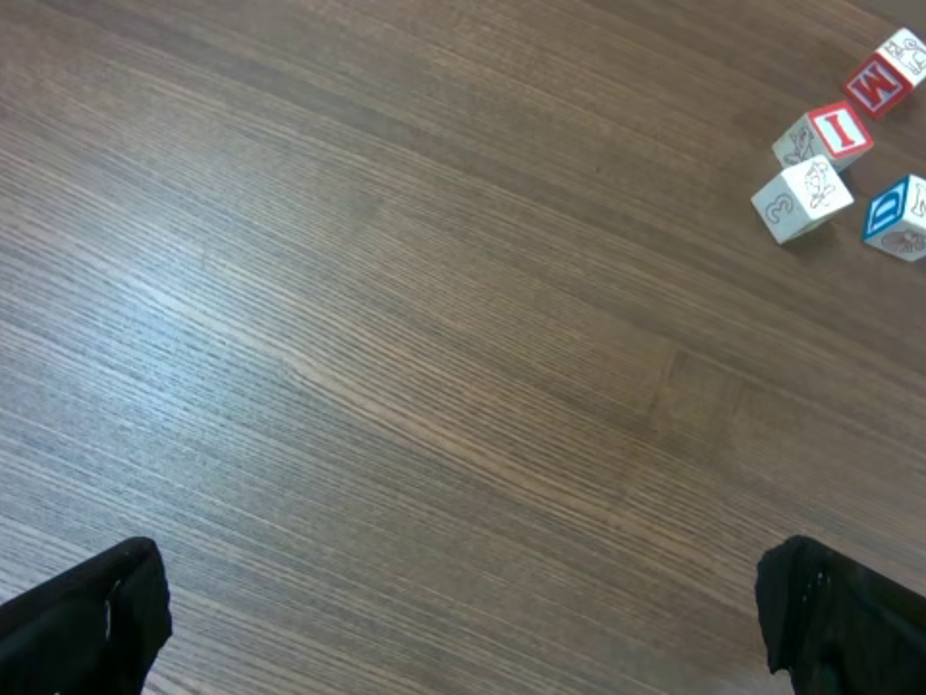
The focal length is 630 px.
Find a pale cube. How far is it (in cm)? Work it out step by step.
Location: (805, 195)
Edges: (783, 170), (818, 225)
Size in pixels = sqrt((818 - 783)^2 + (225 - 170)^2) = 65 px
Physical size: about 3.3 cm
Distance from the camera = focal length * physical size / size in pixels = 630 * 3.3 / 65 = 32.0 cm
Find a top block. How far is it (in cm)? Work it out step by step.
Location: (903, 60)
Edges: (872, 55), (909, 92)
Size in pixels = sqrt((909 - 872)^2 + (92 - 55)^2) = 52 px
Physical size: about 2.9 cm
Distance from the camera = focal length * physical size / size in pixels = 630 * 2.9 / 52 = 35.1 cm
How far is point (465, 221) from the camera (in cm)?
31.0
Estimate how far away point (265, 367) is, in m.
0.273
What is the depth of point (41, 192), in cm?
27.9
